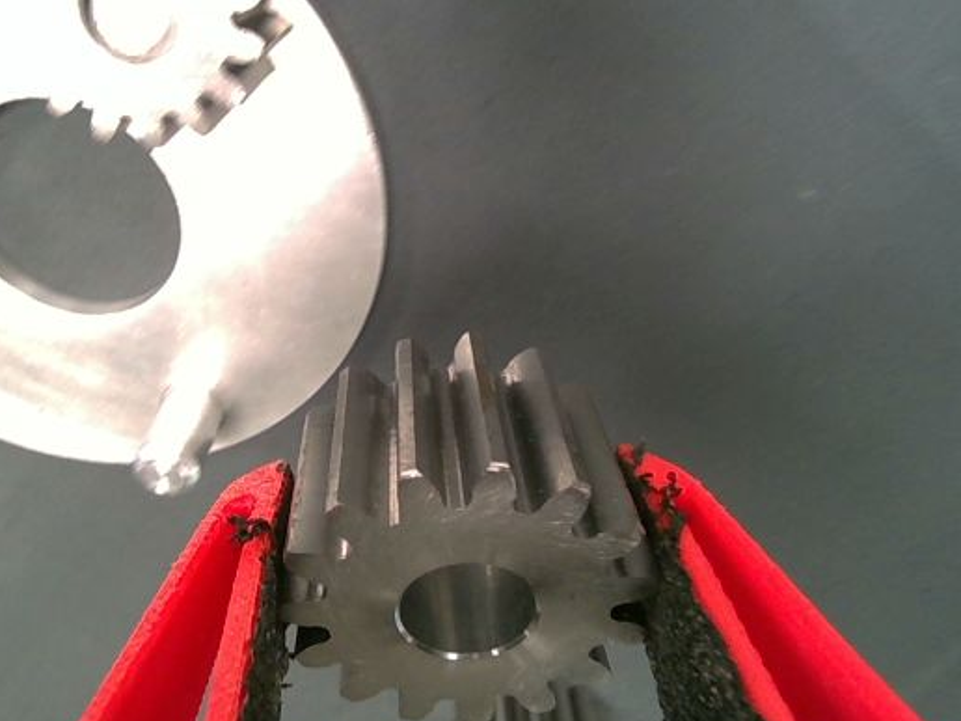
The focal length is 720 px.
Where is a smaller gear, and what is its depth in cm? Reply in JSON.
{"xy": [462, 584], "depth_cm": 8.6}
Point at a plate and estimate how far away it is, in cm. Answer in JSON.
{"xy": [289, 258], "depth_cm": 15.9}
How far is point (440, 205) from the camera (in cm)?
16.1
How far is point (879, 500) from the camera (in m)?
0.197
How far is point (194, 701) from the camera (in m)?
0.069
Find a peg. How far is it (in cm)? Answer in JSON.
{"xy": [179, 444], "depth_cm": 15.8}
